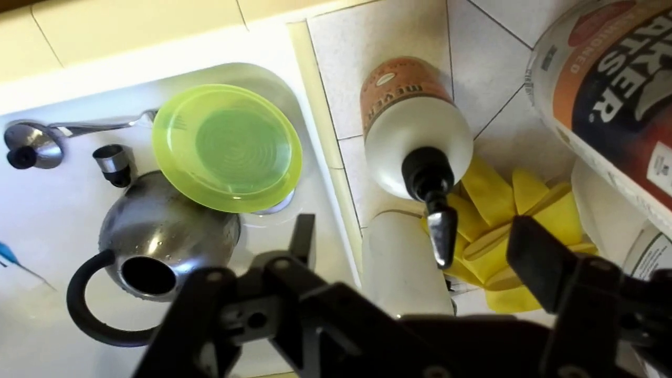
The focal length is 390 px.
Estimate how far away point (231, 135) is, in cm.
49.1
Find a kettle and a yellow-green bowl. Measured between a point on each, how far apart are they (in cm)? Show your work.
Kettle: at (166, 238), depth ≈ 52.7 cm
Yellow-green bowl: at (224, 139), depth ≈ 49.5 cm
Offset in the image plane ≈ 15.8 cm
Depth offset = 52.7 − 49.5 = 3.2 cm
Straight-line distance = √(offset in the image plane² + depth offset²) = √(15.8² + 3.2²) = 16.1 cm
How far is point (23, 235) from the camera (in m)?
0.649
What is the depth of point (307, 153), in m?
0.540
